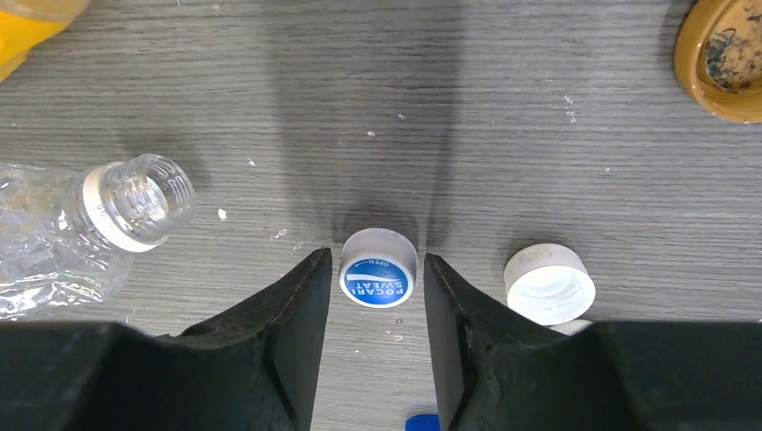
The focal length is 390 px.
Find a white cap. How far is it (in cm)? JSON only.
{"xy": [548, 282], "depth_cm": 13.9}
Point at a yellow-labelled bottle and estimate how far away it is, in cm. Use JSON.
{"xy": [32, 18], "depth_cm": 8.7}
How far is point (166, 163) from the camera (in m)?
0.130
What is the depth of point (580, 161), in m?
0.127
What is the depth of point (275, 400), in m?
0.074
